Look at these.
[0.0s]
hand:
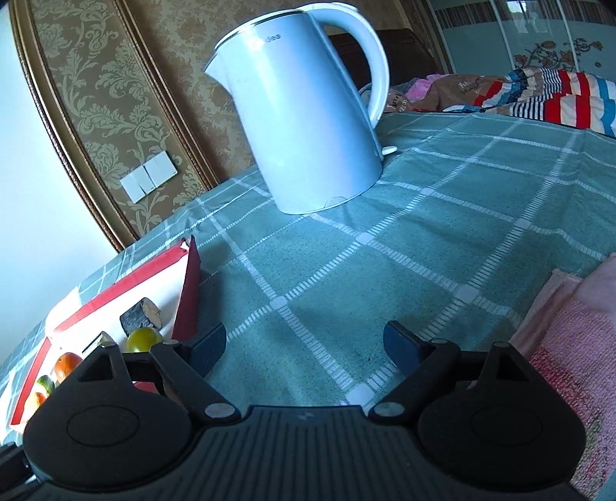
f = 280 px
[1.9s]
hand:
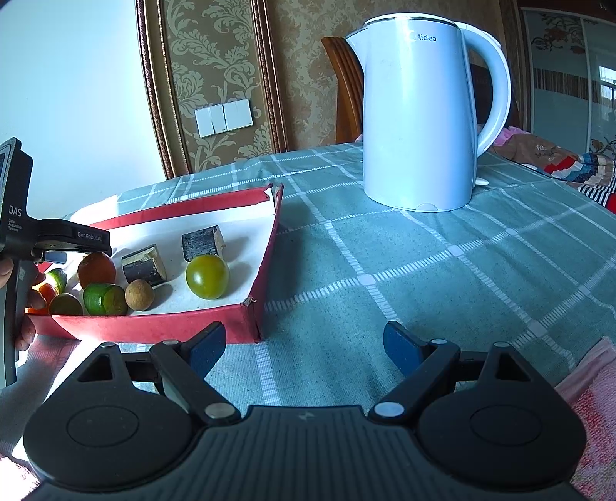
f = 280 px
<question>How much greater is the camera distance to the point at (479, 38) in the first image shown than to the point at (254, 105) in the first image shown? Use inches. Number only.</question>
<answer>66.4</answer>
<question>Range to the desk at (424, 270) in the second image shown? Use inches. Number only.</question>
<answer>8.7</answer>
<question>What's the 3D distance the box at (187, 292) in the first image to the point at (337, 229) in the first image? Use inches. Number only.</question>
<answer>5.8</answer>
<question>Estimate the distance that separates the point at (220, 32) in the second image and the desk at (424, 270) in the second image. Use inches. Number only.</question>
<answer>35.0</answer>
